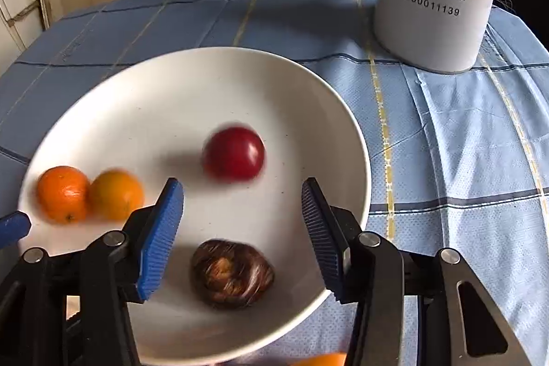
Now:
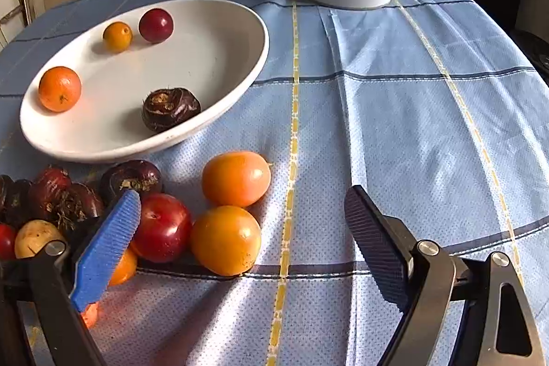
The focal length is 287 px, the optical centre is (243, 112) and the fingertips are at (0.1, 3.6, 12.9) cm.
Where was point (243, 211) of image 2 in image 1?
out of view
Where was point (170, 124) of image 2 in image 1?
[237, 307]
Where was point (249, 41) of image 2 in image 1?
[337, 144]
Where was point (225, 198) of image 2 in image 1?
out of view
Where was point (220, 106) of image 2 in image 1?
[306, 310]
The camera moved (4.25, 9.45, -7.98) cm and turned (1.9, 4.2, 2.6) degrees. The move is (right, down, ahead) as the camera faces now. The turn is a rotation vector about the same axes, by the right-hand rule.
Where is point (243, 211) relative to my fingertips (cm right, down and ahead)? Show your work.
Same point in image 1: out of view, so can't triangulate
Depth ≈ 13.9 cm
Right of the camera ≈ 0.0 cm
Down from the camera ≈ 5.0 cm
Offset = (right, down, depth) - fingertips = (0.0, 5.0, 13.9) - (0.1, 3.6, 12.9) = (-0.1, 1.4, 1.0) cm
Between the fingers? maybe
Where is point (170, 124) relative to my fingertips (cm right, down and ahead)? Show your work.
Same point in image 1: (237, 307)
Lens distortion: too large to triangulate
Depth ≈ 19.4 cm
Right of the camera ≈ -5.1 cm
Down from the camera ≈ 0.8 cm
Offset = (right, down, depth) - fingertips = (-5.1, 0.8, 19.4) - (0.1, 3.6, 12.9) = (-5.2, -2.8, 6.5) cm
Between the fingers? no
